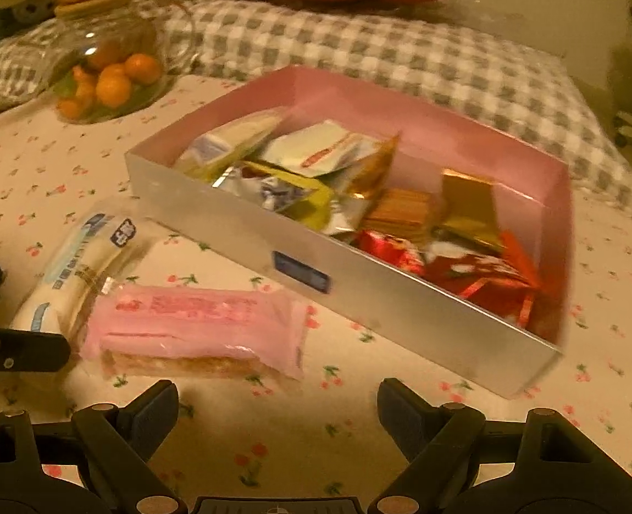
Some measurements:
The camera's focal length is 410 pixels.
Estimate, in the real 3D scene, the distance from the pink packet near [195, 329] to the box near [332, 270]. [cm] 6.7 cm
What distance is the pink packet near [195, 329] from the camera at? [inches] 6.4 in
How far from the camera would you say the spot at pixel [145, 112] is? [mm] 367 mm
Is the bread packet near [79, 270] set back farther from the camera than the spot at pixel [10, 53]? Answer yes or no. no
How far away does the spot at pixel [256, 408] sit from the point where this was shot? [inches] 6.5 in
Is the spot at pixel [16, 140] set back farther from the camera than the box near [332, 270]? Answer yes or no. yes
